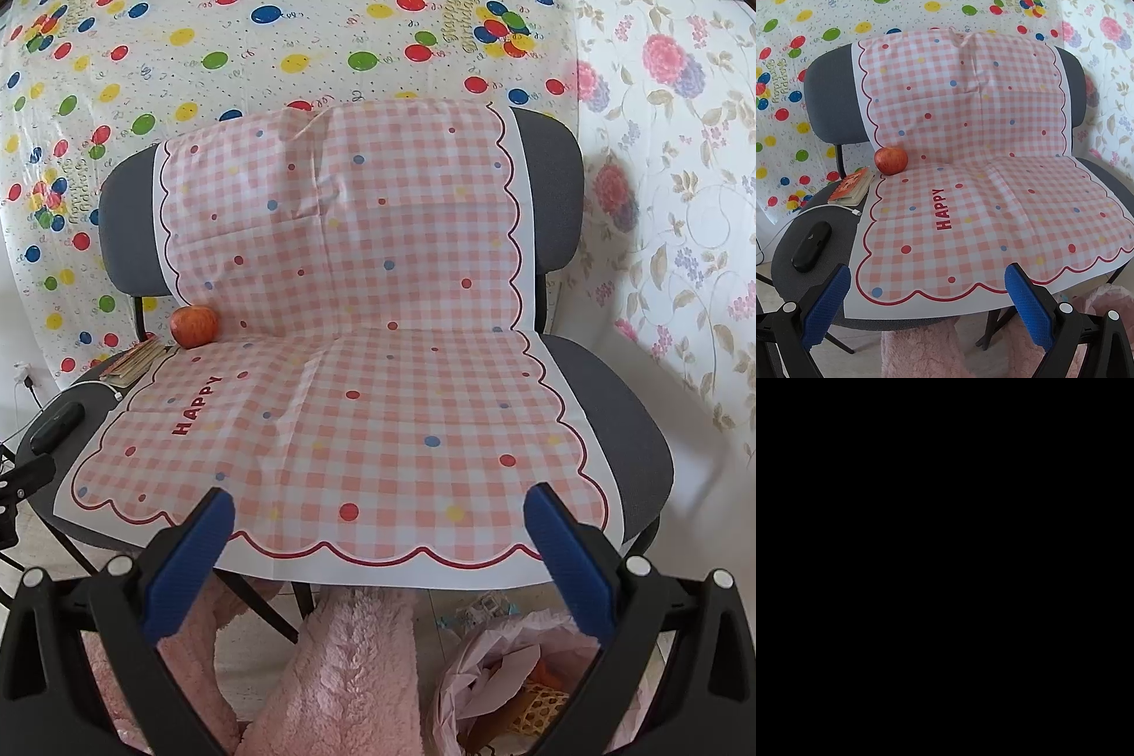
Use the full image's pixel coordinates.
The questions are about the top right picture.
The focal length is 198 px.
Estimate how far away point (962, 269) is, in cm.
24.7
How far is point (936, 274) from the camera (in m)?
0.250
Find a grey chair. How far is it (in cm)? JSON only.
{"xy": [829, 98], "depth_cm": 38.7}
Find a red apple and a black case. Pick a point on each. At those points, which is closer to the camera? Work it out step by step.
Red apple: at (890, 161), depth: about 44.4 cm
Black case: at (812, 246), depth: about 27.7 cm
Compare the depths: 27.7 < 44.4
Answer: black case
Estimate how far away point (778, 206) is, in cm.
64.4
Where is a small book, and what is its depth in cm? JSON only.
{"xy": [852, 189], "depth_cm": 38.6}
